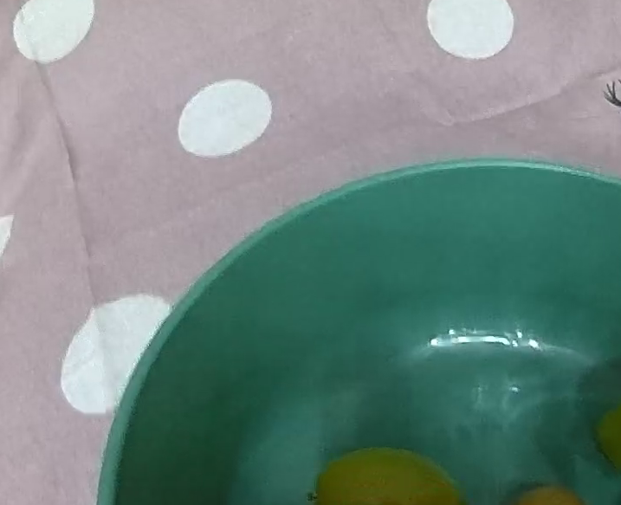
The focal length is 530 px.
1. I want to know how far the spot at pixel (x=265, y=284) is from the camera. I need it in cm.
16.5 cm.
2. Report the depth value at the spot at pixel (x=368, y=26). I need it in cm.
39.5 cm.
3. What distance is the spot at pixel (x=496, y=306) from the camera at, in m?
0.194 m.
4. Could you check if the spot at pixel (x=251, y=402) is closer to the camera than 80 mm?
No.
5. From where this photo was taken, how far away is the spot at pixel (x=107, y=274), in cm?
29.5 cm.
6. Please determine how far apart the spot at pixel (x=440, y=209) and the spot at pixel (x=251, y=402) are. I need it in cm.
9.0 cm.
